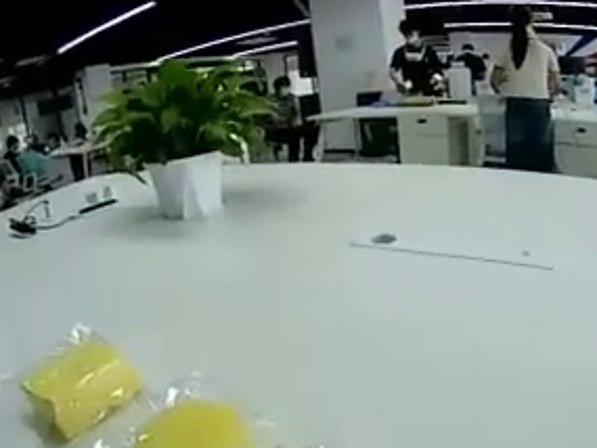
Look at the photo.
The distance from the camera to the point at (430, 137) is 3.20m.
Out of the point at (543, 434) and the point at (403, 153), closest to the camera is the point at (543, 434).
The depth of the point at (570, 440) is 0.24m.
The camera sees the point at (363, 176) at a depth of 1.21m.
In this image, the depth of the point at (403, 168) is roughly 1.29m.
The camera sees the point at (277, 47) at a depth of 5.87m.
